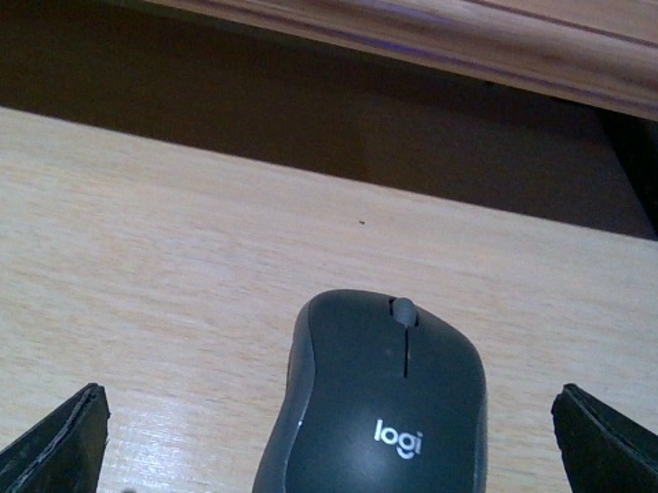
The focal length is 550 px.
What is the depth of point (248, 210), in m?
0.219
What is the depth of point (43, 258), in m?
0.185
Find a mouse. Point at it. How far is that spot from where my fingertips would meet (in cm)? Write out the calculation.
Where the fingertips would meet: at (324, 406), depth: about 10.0 cm
Mouse: at (379, 456), depth: about 12.3 cm
Forward = object depth - fingertip depth = 12.3 - 10.0 = 2.3 cm
Right of the fingertips: about 1.4 cm
Down from the fingertips: about 1.6 cm
Straight-line distance = sqrt(forward^2 + right^2 + down^2) = sqrt(2.3^2 + 1.4^2 + 1.6^2) = 3.1 cm
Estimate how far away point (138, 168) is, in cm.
22.4
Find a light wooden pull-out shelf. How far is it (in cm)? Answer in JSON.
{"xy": [47, 249], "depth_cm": 18.8}
